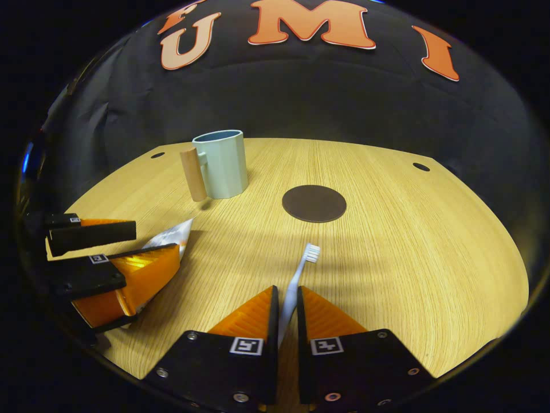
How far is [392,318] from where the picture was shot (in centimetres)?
10.0

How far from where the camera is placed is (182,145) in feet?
1.843

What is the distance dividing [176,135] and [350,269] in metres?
0.698

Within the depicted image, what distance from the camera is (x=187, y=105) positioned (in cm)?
49.5

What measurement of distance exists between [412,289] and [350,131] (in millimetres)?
482

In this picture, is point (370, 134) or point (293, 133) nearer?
point (370, 134)

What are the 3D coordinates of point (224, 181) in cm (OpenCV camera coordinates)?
(-6.8, -3.8, 23.8)

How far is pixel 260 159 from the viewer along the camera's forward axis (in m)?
0.379

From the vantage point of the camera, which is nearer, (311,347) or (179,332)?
(311,347)

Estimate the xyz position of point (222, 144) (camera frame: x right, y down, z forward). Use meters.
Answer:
(-0.064, -0.083, 0.201)

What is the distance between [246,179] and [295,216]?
0.103 metres

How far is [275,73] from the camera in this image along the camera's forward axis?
0.381 m

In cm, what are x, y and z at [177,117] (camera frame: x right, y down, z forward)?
(-35.4, -36.3, 51.5)

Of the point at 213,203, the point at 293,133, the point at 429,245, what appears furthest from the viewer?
the point at 293,133

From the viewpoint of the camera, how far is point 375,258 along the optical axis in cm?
15.6

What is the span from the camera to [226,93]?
45.5 cm

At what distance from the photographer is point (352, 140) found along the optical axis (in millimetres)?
473

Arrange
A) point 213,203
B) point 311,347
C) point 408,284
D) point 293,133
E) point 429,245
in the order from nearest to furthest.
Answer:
point 311,347
point 408,284
point 429,245
point 213,203
point 293,133

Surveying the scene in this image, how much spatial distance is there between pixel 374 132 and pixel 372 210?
362 millimetres

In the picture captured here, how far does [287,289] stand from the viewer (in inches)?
5.41

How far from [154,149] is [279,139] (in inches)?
19.41

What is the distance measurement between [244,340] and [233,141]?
21.8cm
